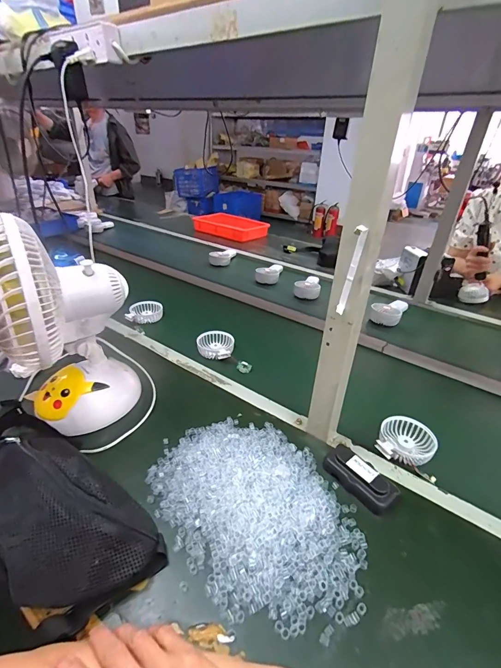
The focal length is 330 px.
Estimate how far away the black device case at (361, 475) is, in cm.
49.0
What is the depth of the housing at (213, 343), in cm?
82.5
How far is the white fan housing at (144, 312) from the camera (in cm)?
95.9
